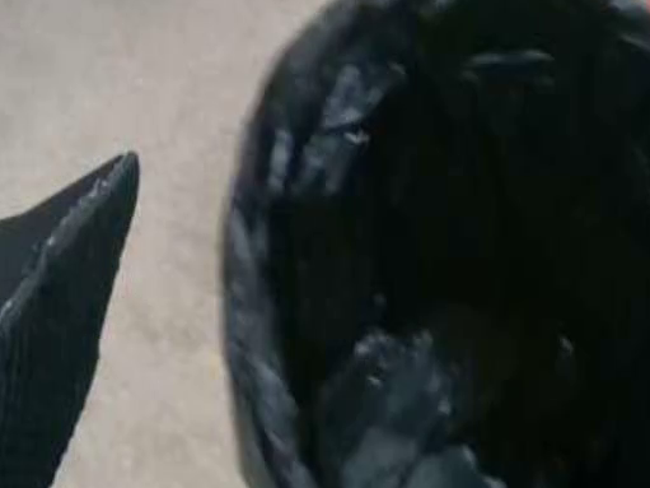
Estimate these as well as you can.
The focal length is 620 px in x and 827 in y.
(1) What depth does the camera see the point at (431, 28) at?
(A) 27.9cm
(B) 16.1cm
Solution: A
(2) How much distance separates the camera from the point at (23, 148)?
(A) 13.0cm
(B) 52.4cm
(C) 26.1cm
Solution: B
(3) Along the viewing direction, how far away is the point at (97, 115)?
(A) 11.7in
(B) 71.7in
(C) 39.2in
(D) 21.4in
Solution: D
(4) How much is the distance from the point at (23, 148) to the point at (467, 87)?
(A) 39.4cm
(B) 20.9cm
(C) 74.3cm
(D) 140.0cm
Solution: A
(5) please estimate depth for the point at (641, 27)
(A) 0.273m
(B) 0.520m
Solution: A
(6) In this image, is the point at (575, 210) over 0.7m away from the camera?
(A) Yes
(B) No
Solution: B
